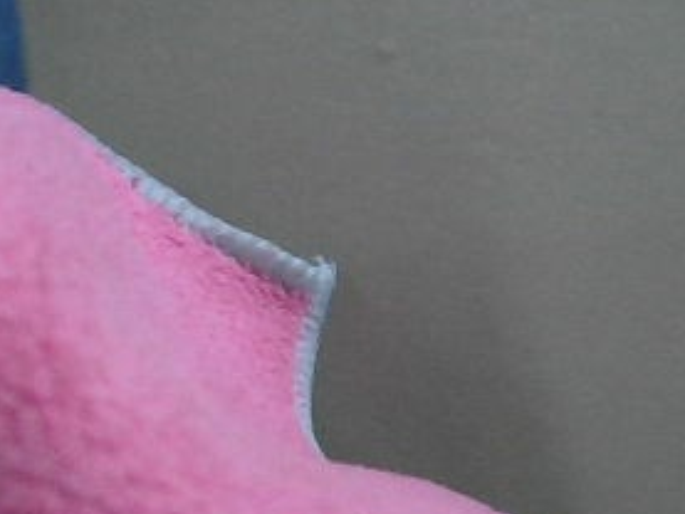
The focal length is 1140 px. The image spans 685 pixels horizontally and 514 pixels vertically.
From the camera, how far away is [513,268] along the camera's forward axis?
234 millimetres

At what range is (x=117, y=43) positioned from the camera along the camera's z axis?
23.8 cm

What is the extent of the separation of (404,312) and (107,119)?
0.07 m

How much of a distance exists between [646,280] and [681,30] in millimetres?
51

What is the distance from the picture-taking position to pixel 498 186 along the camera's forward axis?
0.24 metres

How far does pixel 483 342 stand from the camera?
231 mm

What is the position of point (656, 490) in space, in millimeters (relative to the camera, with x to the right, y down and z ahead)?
(61, 46, 228)

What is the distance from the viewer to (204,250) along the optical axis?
21.7cm

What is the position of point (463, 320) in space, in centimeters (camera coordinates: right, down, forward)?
(2.4, 1.3, 23.2)

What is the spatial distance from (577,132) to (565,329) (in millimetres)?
40

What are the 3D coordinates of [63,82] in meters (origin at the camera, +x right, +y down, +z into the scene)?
(-0.058, -0.036, 0.236)

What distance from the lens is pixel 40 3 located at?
23.9 cm

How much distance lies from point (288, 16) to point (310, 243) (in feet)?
0.16

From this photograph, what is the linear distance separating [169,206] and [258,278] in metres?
0.02

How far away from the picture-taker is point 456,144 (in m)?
0.24

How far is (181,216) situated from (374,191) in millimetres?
40

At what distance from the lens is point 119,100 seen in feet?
0.77

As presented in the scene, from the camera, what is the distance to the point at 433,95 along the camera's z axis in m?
0.24
